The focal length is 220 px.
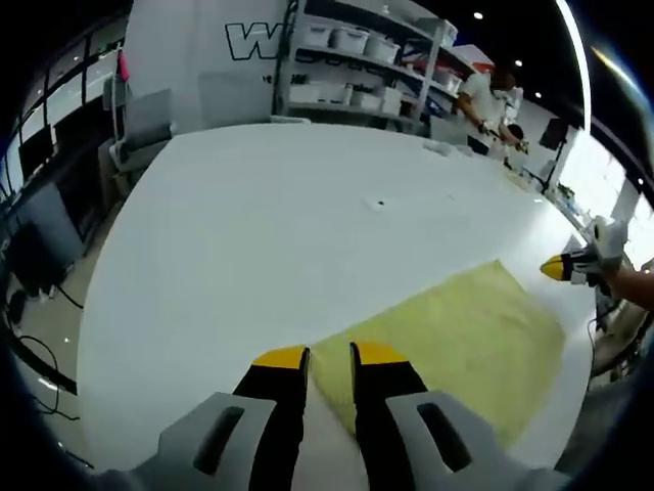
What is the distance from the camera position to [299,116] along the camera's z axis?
6.826ft

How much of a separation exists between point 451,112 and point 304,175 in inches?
148.24

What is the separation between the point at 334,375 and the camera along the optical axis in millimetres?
161

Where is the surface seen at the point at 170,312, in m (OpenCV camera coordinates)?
(-0.166, 0.070, 0.170)

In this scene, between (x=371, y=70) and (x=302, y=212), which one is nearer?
(x=302, y=212)

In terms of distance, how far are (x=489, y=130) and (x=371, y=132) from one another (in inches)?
41.80

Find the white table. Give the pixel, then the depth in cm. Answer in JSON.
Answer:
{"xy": [257, 235], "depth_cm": 27.2}

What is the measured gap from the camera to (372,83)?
2.176 metres

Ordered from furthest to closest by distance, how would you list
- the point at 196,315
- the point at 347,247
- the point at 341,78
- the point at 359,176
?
1. the point at 341,78
2. the point at 359,176
3. the point at 347,247
4. the point at 196,315

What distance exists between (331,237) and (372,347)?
20.6cm

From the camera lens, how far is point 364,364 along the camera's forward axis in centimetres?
8.1

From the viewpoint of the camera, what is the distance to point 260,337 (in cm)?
17.8

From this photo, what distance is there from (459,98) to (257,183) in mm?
1712

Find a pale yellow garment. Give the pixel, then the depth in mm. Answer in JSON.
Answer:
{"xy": [459, 337], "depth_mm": 199}

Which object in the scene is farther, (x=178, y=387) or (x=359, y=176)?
(x=359, y=176)

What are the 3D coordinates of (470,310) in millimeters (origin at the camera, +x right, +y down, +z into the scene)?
(179, 85, 228)

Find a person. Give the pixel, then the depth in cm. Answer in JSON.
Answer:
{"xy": [488, 96], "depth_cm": 97.4}

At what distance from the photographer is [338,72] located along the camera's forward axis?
1.942m

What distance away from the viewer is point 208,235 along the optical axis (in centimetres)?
25.7

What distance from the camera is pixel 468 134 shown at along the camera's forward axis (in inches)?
49.37
